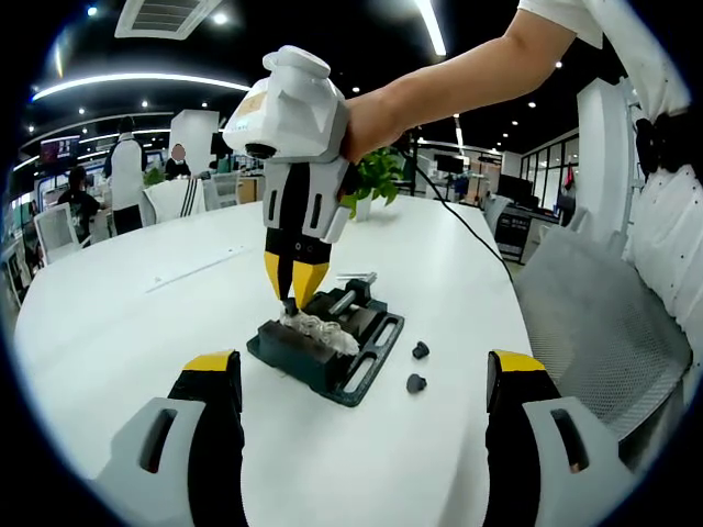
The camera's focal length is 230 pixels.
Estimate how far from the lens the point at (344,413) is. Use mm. 165
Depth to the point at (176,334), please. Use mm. 213
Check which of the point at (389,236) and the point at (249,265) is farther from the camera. point at (389,236)
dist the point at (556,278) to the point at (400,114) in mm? 366
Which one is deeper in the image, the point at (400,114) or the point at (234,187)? point at (234,187)
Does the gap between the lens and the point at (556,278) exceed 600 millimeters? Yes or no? No.
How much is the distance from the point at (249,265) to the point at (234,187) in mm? 3025
